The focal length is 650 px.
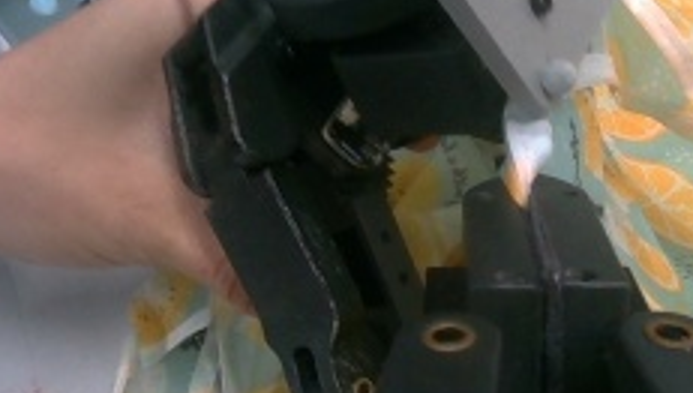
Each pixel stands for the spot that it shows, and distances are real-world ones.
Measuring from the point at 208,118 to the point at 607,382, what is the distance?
3.91 inches

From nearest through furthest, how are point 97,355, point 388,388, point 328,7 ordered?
point 388,388 < point 328,7 < point 97,355

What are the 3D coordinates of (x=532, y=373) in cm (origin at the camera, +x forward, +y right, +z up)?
(7.8, 2.3, -2.2)

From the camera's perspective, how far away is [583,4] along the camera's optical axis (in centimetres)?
11.3

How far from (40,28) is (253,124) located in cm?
17.7

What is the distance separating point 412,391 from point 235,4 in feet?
0.32

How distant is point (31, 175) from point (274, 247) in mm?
77

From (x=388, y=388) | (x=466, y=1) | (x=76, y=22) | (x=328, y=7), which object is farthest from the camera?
(x=76, y=22)

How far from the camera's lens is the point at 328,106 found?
0.14 metres

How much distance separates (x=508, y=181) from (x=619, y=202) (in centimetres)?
13.9

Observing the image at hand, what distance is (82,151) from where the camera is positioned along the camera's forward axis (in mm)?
170

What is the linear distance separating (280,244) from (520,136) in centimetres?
5.5

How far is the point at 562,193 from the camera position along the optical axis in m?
0.10

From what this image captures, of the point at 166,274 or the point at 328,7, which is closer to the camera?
the point at 328,7

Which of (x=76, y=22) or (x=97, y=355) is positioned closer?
(x=76, y=22)

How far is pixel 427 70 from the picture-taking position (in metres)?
0.12

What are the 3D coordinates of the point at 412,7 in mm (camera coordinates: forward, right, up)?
(111, 12, 32)

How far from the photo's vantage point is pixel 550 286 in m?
0.08

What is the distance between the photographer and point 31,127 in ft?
0.56

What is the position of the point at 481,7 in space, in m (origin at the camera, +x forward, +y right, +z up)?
(0.098, 0.021, 0.029)

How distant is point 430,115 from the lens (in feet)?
0.41

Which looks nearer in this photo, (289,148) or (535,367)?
(535,367)

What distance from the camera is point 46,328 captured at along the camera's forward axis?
25.7 cm
